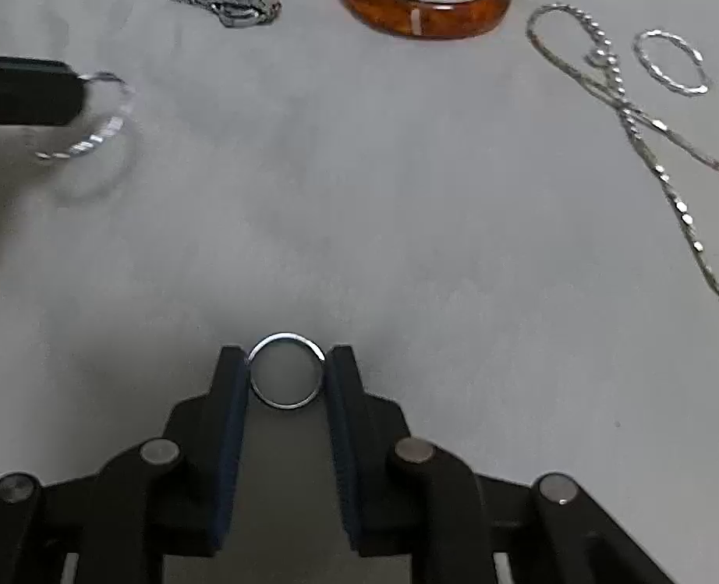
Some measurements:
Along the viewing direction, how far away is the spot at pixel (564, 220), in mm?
The spot at pixel (564, 220) sits about 138 millimeters away.
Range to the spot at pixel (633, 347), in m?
Roughly 0.125 meters.
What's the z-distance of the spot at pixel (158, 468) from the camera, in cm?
Looks like 7.0 centimeters.
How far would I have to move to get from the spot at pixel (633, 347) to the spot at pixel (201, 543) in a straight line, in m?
Straight line: 0.123 meters.
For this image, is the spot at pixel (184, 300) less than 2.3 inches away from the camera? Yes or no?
no
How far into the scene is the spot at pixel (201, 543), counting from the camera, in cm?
Close to 6.5 centimeters.
